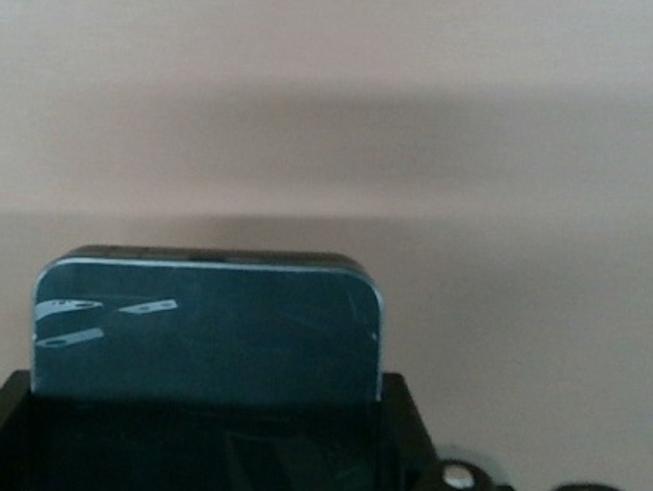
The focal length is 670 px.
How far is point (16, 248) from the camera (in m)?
0.218
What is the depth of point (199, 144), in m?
0.216
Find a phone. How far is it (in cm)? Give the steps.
Position in the image: (208, 379)
Endpoints: (35, 407), (375, 407)
Size in pixels = 375 − 35 = 340 px
Physical size ≈ 7.1 cm
Distance from the camera = focal length × physical size / size in pixels = 670 × 7.1 / 340 = 14.0 cm
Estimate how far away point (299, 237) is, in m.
0.224
